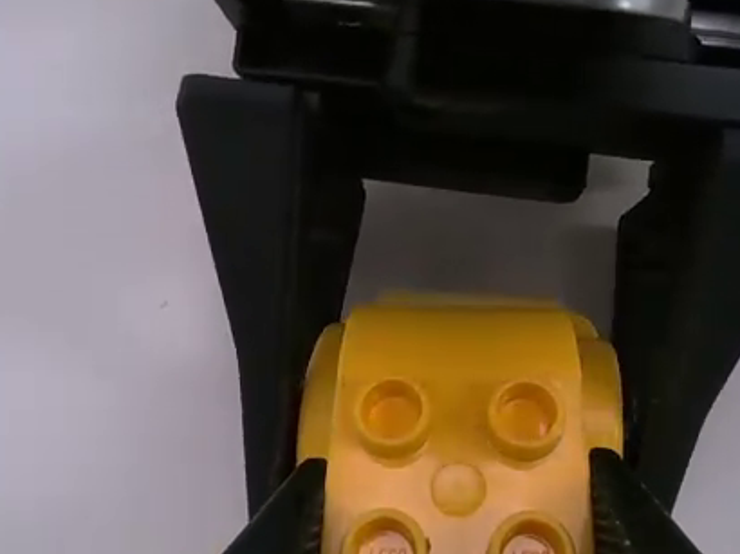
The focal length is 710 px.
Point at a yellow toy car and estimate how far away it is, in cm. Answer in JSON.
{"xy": [455, 520], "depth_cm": 8.1}
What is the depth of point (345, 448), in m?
0.085
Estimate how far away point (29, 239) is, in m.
0.174
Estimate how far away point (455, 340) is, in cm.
9.4
